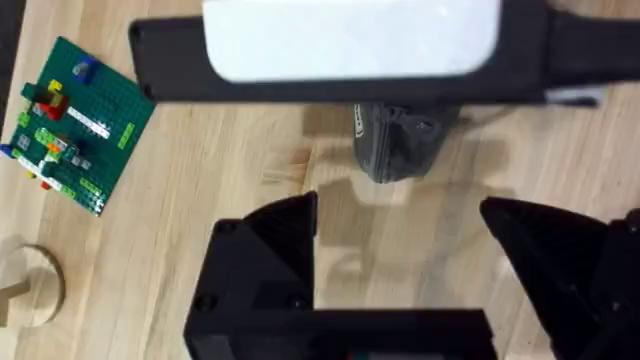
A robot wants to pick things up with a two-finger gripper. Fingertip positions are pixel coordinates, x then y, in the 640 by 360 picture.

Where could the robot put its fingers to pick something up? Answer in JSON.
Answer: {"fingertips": [[74, 62], [100, 78]]}

